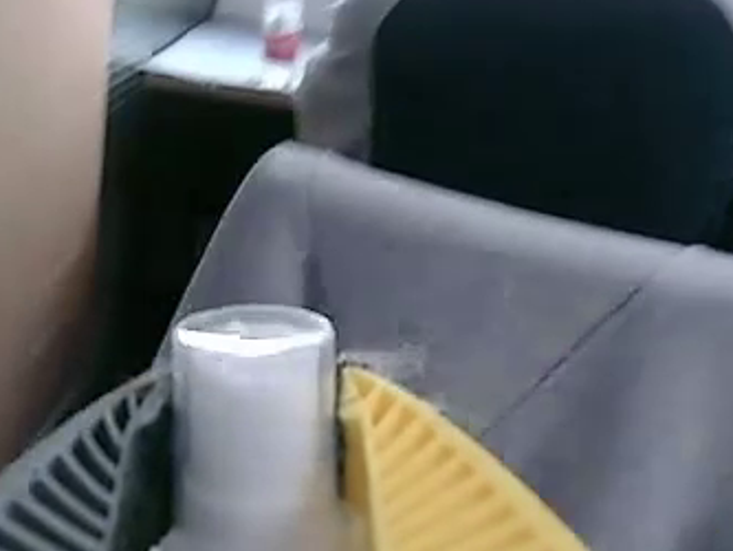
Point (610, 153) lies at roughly 70.1 centimeters from the camera.
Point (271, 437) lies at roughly 11.5 centimeters from the camera.
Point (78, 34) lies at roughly 114.9 centimeters from the camera.
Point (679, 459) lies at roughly 52.3 centimeters from the camera.
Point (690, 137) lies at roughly 69.9 centimeters from the camera.
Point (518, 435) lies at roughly 53.1 centimeters from the camera.
